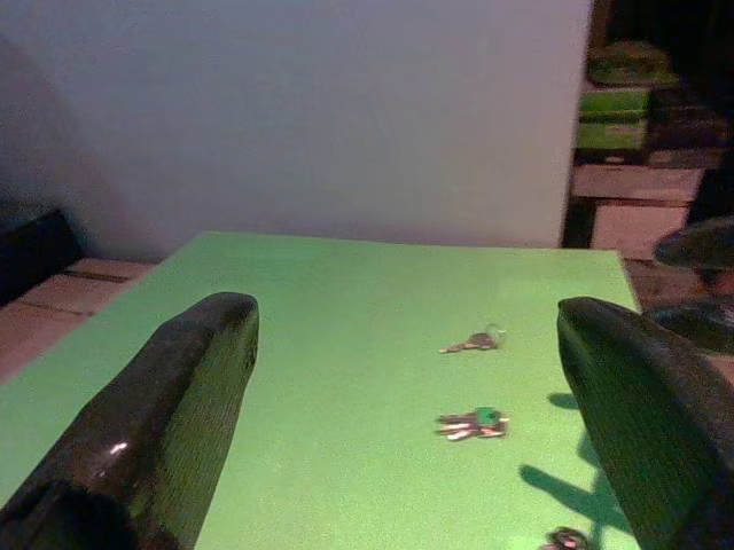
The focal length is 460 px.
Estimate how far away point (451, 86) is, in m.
0.542
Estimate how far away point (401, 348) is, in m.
0.454
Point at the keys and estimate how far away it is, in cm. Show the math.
Location: (473, 422)
Edge pixels: (440, 426), (508, 420)
Size in the image = sqrt((508 - 440)**2 + (426 - 420)**2) = 68 px
Actual size ~ 5.5 cm
Depth = focal length * actual size / size in the image = 460 * 5.5 / 68 = 37.2 cm
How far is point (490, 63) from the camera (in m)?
0.518
